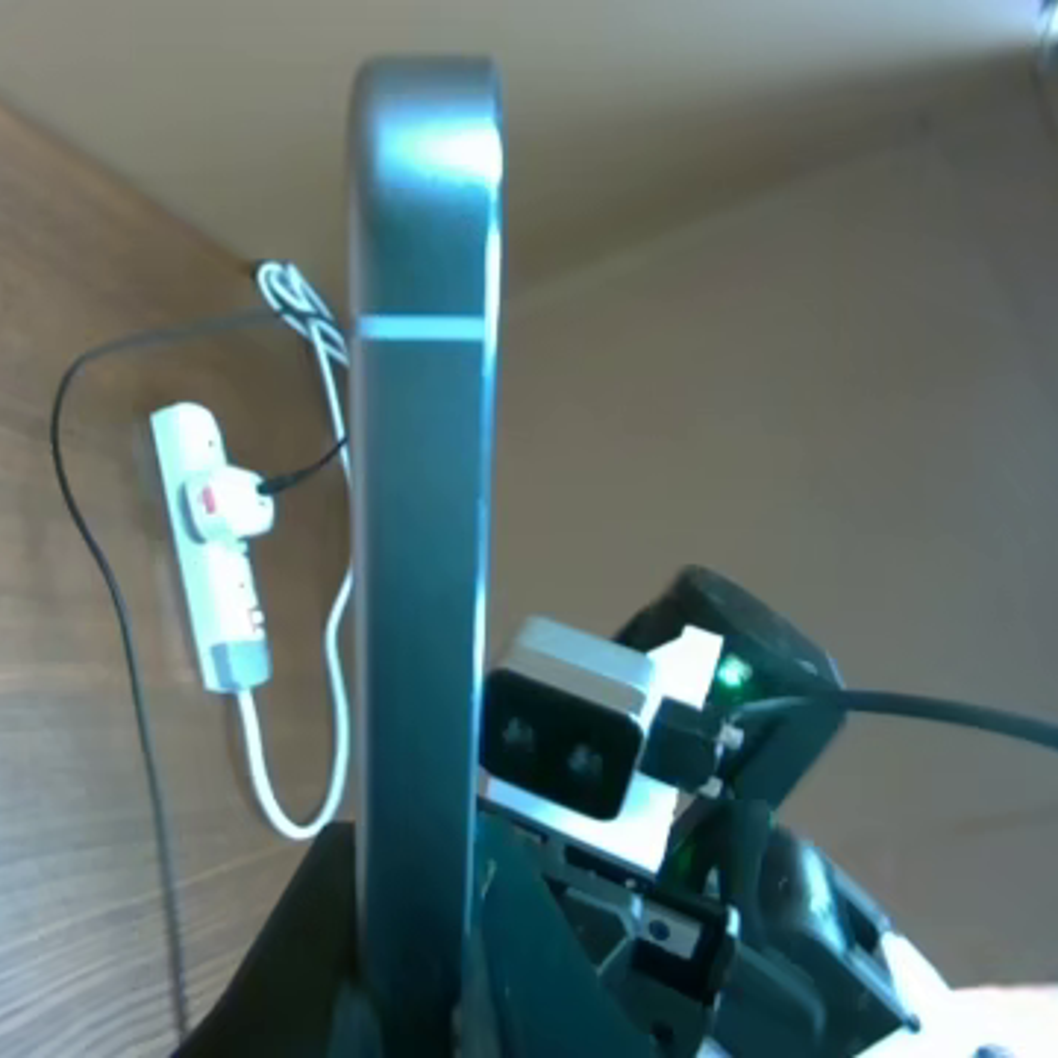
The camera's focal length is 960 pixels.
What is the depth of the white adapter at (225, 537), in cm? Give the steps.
Physical size: about 20.2 cm
Edges: (199, 405), (255, 685)
Size in the image = sqrt((255 - 199)^2 + (685 - 405)^2) = 286 px
Depth = focal length * physical size / size in the image = 960 * 20.2 / 286 = 67.8 cm
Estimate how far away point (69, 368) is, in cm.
59.7
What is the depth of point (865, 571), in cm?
87.7
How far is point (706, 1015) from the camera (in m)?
0.260
